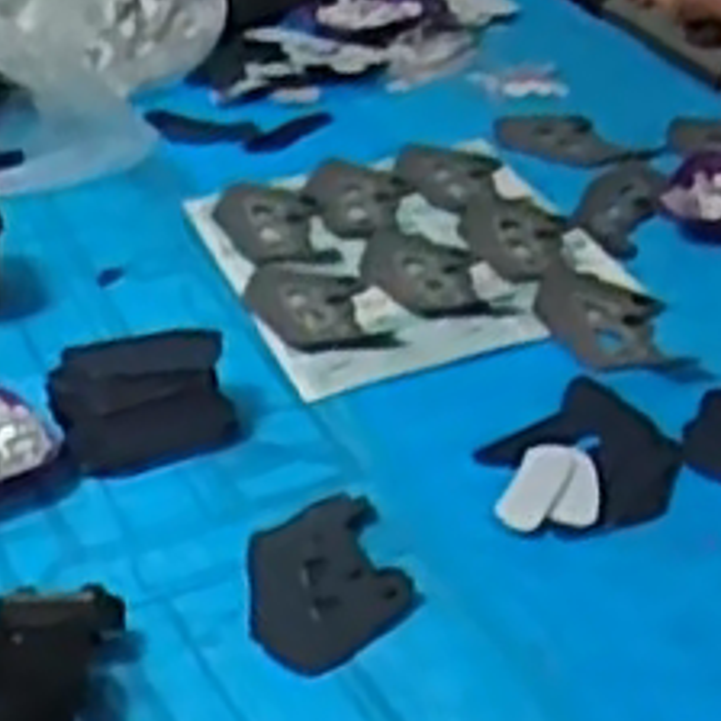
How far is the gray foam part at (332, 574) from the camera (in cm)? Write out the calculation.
Endpoints: (258, 644), (400, 568)
Physical size ≈ 13.4 cm
Size in the image = √((400 - 258)² + (644 - 568)²) = 161 px
Focal length ≈ 1830 px
Distance from the camera = focal length · physical size / size in the image = 1830 · 13.4 / 161 = 152.3 cm
